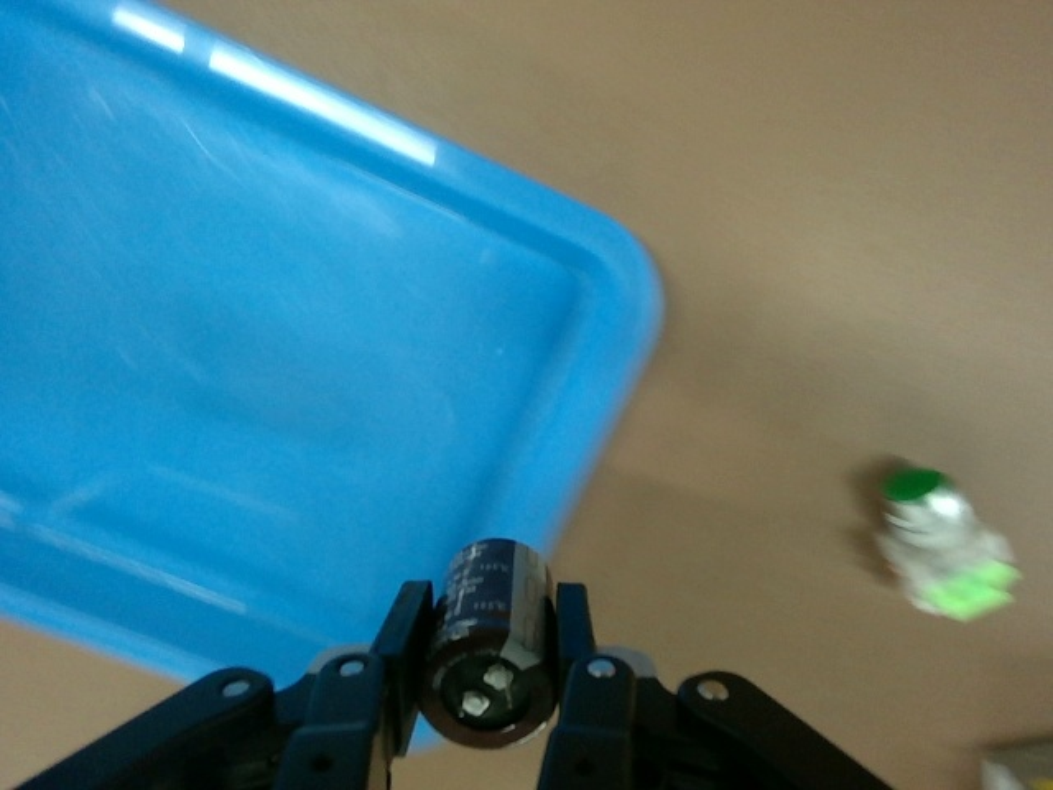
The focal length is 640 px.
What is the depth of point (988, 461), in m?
0.289
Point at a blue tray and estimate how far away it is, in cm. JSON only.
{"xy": [249, 379], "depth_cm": 27.9}
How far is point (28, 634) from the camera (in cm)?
31.6
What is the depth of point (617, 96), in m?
0.247
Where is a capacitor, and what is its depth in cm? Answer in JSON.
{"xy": [487, 642], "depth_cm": 13.0}
